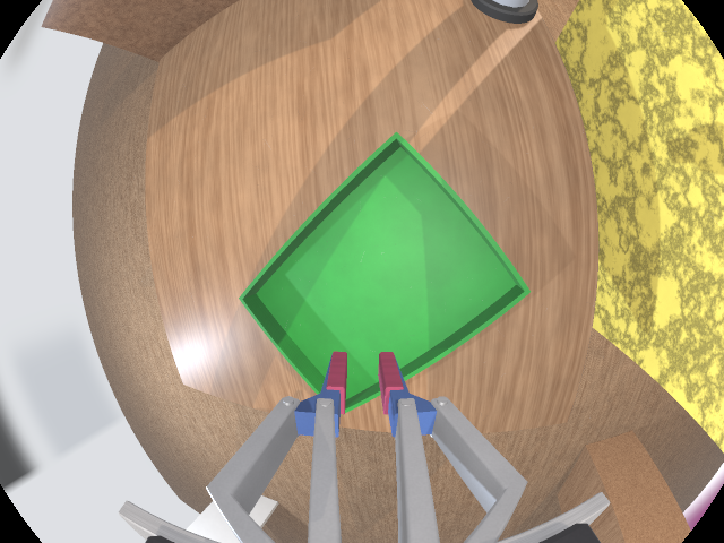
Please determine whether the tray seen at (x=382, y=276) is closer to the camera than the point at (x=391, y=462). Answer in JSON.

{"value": true}

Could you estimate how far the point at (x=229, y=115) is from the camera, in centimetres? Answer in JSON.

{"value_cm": 30.0}

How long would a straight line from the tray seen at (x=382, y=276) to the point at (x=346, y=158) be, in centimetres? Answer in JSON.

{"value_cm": 13.5}

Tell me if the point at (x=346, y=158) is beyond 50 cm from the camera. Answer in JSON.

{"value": false}

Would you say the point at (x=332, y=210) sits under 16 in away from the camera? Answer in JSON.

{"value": true}

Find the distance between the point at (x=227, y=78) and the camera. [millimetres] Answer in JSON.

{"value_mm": 291}

